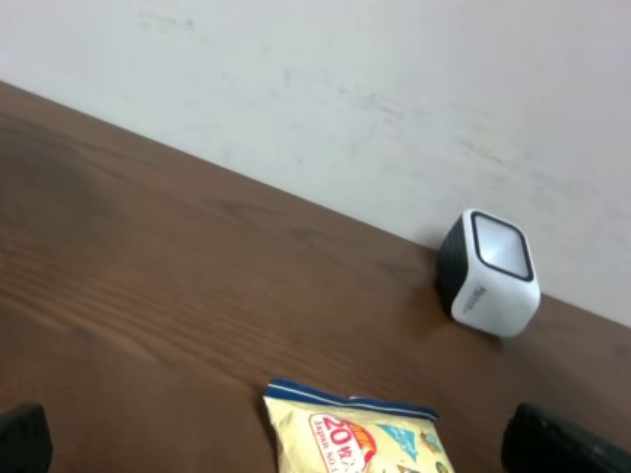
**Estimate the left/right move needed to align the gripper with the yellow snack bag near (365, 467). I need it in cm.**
right by 5.3 cm

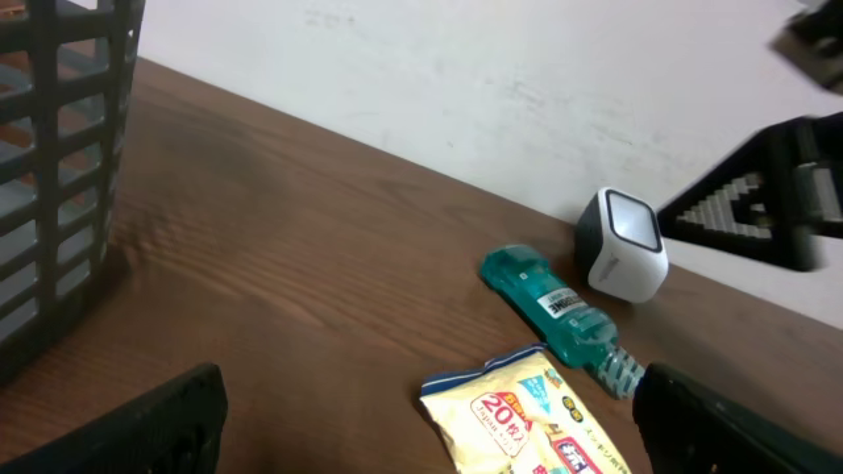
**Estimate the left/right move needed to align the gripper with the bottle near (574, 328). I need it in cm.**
right by 13.4 cm

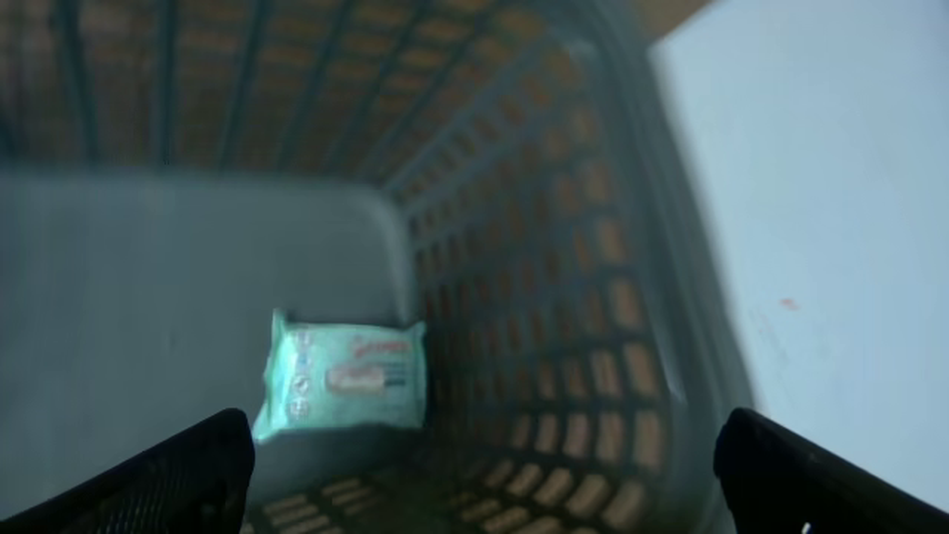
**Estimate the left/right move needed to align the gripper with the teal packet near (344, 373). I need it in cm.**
left by 9.3 cm

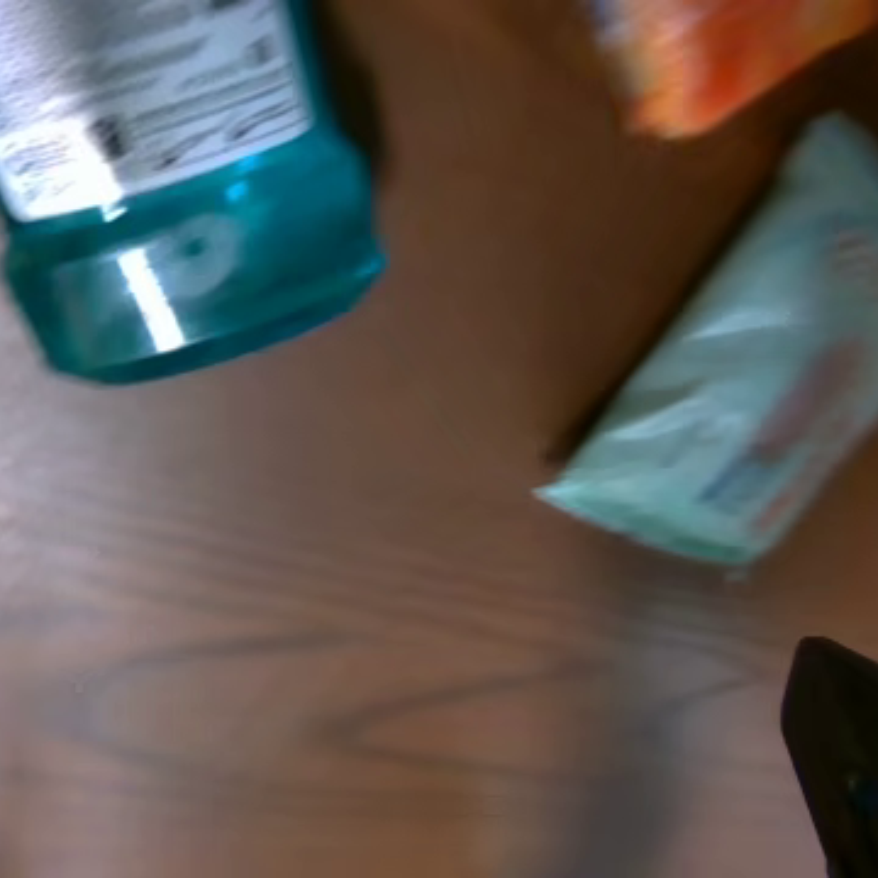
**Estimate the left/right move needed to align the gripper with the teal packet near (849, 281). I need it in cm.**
right by 12.9 cm

